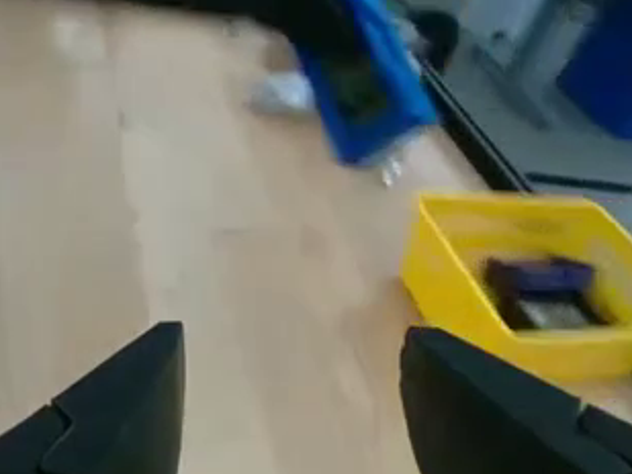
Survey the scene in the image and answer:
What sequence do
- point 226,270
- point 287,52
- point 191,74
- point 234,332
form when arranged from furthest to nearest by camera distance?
1. point 287,52
2. point 191,74
3. point 226,270
4. point 234,332

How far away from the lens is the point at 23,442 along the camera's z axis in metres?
0.062

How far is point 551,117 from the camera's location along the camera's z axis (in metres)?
3.062

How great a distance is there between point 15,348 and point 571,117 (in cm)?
326.0

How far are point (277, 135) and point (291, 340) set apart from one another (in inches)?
8.11

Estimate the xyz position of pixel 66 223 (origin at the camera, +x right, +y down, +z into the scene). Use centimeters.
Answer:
(-14.4, -0.8, 36.6)

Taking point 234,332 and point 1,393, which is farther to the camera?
point 234,332

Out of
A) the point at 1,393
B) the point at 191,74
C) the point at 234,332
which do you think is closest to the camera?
the point at 1,393

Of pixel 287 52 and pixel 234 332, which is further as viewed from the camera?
pixel 287 52

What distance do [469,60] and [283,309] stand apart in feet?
10.673

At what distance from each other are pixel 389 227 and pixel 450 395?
0.389 metres

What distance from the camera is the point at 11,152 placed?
393mm

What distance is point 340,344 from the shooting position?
37.4 centimetres

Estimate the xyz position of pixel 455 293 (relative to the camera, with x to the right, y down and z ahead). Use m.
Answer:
(0.074, 0.031, 0.374)

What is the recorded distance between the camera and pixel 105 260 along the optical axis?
355 mm

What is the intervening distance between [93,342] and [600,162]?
294.7 centimetres

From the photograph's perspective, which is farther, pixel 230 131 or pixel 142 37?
pixel 142 37

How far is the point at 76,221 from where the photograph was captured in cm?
37.0

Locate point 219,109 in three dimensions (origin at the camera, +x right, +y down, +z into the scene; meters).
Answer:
(-0.078, -0.102, 0.521)

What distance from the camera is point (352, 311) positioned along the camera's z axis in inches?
15.65

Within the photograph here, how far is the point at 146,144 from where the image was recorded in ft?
1.480

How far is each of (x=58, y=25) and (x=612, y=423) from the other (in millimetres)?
561

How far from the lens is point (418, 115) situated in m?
0.223
